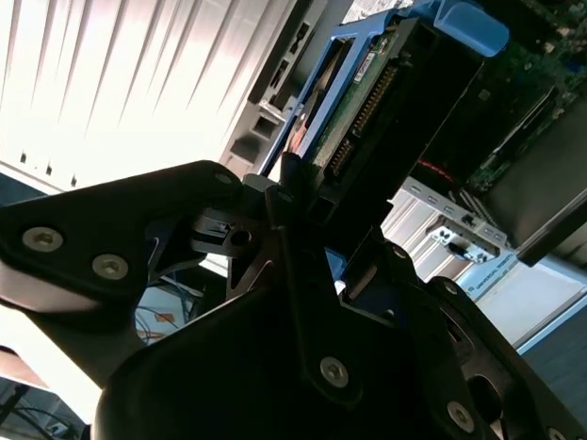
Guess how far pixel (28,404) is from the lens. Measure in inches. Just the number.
40.4
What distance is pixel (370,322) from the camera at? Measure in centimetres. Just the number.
9.1
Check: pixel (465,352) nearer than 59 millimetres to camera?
nope
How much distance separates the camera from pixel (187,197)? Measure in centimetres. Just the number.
9.8
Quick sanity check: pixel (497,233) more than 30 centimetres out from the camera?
yep
